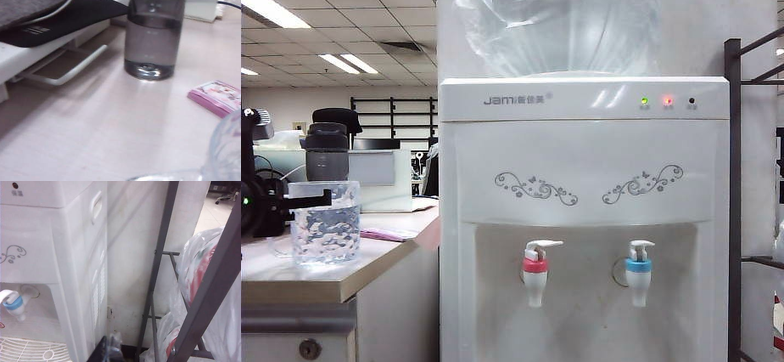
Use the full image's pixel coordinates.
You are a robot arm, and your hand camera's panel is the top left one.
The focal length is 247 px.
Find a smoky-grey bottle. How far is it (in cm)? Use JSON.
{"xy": [153, 25], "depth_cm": 28.1}
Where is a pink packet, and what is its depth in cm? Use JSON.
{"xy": [224, 96], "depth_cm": 28.4}
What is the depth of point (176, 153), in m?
0.21
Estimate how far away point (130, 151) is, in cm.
21.1
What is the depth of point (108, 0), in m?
0.38
